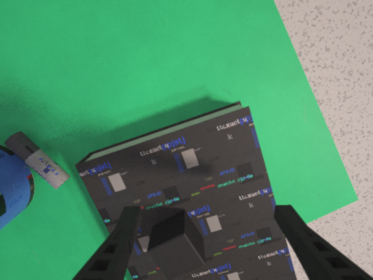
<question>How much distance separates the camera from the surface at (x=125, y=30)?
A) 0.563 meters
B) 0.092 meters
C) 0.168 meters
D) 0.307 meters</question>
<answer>C</answer>
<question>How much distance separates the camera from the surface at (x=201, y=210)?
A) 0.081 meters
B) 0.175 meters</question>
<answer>B</answer>
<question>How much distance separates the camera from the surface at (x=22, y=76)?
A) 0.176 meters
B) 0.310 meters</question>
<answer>A</answer>
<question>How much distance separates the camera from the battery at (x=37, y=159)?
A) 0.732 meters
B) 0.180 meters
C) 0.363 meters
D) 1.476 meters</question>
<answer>B</answer>
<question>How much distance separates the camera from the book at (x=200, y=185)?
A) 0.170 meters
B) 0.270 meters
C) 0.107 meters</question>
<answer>A</answer>
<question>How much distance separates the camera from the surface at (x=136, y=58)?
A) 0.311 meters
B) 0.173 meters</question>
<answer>B</answer>
